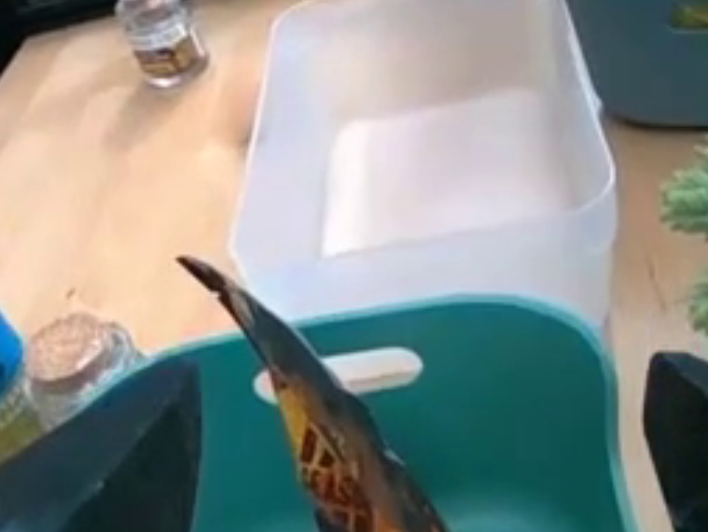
Q1. depth from camera for the spot at <74, 424>
Give it in cm.
A1. 8.5 centimetres

Q2. Give the 3D distance separating the spot at <530, 37> and the spot at <681, 197>. Give it in cm.
A2. 21.6 centimetres

Q3. quick check: the spot at <26, 51> or the spot at <530, 71> closer to cam?
A3. the spot at <530, 71>

